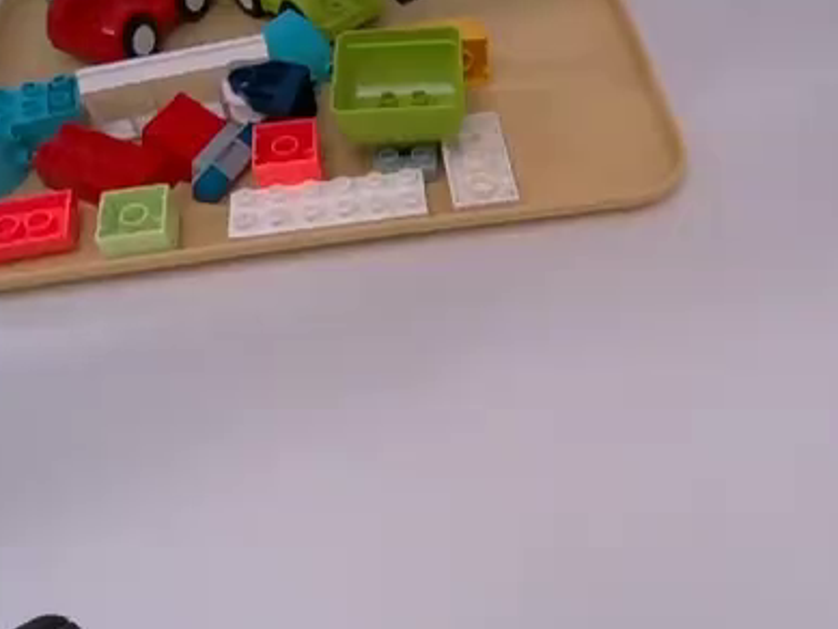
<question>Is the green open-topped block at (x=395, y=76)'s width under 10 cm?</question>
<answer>Yep.</answer>
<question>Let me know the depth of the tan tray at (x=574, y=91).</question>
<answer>47.3 cm.</answer>
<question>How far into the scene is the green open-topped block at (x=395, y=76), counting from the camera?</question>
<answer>44.3 cm.</answer>
